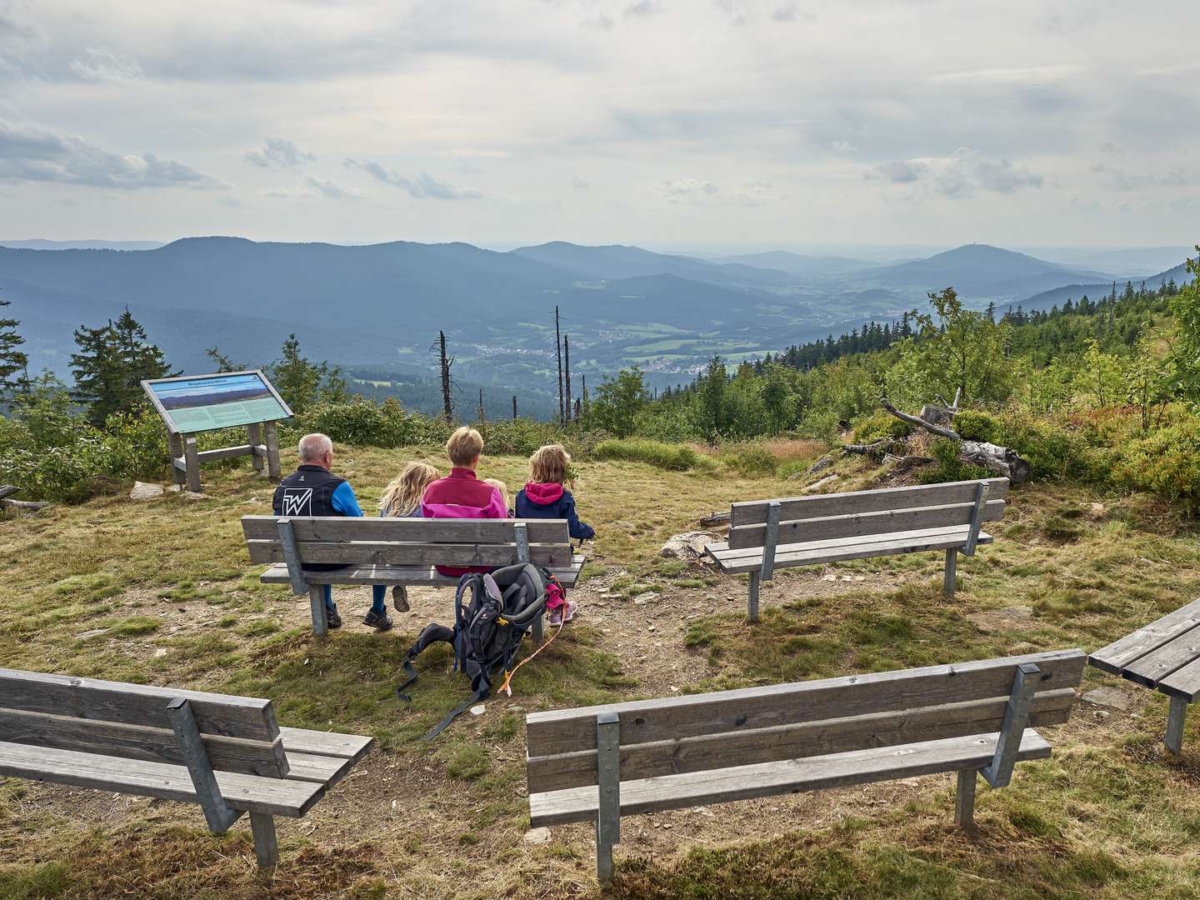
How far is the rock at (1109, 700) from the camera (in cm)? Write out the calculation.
Opposite edges: (1083, 693), (1131, 703)
Physical span ≈ 33.7 cm
Span in pixels = √((1131 - 1083)² + (703 - 693)²) = 49 px
Focal length ≈ 690 px
Distance = focal length · physical span / span in pixels = 690 · 33.7 / 49 = 474.6 cm
